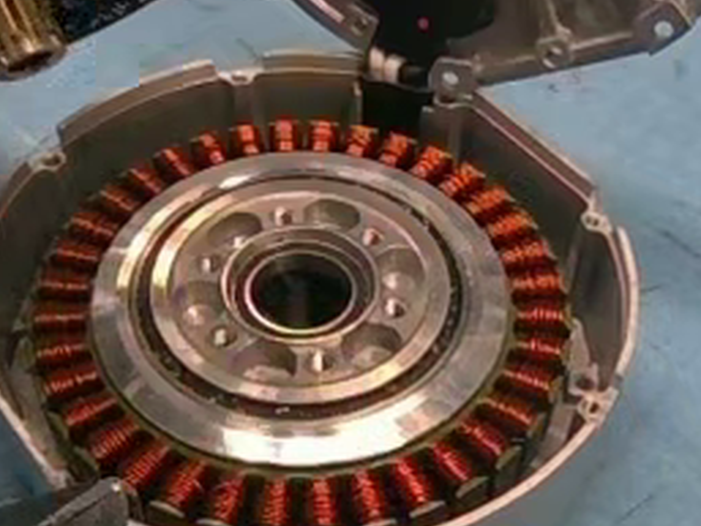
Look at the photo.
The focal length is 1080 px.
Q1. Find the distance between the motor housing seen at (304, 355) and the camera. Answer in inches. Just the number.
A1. 5.9

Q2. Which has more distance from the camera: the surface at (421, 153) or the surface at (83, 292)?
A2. surface at (421, 153)

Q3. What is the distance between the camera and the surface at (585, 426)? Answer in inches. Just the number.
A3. 5.4

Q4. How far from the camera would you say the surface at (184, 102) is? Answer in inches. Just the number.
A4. 7.2

